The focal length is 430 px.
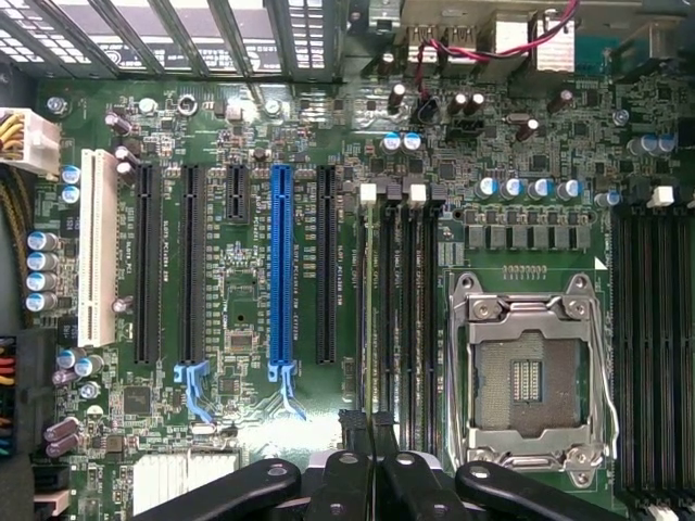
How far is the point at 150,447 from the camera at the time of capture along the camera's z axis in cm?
19.8

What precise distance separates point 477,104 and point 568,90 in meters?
0.053

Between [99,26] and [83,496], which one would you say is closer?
[99,26]

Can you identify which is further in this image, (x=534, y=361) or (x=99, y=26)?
(x=534, y=361)

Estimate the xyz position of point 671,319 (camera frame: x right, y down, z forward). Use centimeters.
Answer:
(16.0, 2.7, 20.8)

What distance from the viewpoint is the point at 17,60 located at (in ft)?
0.606

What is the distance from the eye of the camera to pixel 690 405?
208 mm

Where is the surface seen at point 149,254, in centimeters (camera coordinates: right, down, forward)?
(-9.1, -0.5, 19.7)

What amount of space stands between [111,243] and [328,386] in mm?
120

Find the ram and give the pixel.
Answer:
(369,305)

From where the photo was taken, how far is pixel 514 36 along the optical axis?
0.182 metres

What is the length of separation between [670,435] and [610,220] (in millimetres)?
109

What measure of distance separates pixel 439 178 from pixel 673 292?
0.129 m

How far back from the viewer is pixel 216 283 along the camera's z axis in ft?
0.661

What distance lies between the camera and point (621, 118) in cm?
21.3

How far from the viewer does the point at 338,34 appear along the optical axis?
0.167m

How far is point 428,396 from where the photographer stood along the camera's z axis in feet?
0.664

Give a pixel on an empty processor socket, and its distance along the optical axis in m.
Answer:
(532, 381), 0.204 m
